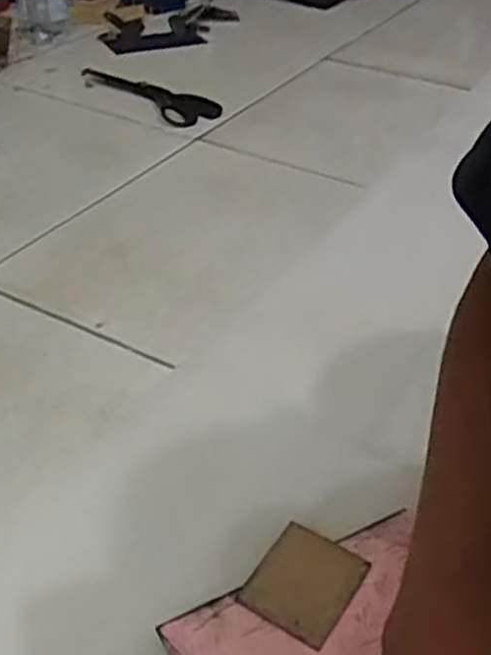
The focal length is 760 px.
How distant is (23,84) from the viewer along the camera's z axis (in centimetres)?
107.5

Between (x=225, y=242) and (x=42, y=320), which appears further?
(x=225, y=242)

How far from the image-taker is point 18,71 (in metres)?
1.124

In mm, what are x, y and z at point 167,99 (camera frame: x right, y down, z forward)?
(-108, -317, 1050)

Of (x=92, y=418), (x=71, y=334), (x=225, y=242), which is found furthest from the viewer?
(x=225, y=242)

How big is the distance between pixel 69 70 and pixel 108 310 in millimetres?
605

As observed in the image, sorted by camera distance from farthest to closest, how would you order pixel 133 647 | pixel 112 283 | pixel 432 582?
pixel 112 283 → pixel 133 647 → pixel 432 582

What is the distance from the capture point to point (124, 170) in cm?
90.0

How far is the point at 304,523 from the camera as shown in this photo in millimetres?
500

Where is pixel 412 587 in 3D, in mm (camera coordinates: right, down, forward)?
(79, 124, 368)

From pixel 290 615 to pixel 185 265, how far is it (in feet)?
1.315

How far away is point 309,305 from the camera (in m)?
0.697

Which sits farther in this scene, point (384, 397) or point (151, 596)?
point (384, 397)

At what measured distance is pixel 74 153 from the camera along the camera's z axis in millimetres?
903

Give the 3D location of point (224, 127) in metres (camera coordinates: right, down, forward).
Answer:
(-0.028, -0.272, 1.030)

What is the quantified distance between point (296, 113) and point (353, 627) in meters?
0.803

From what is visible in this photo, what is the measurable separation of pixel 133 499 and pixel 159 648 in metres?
0.106

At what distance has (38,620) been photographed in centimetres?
43.5

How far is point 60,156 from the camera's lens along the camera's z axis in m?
0.891

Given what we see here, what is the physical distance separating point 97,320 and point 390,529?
0.311m

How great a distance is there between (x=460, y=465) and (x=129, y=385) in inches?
11.44

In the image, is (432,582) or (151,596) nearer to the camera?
(432,582)

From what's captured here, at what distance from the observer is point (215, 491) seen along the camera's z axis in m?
0.511
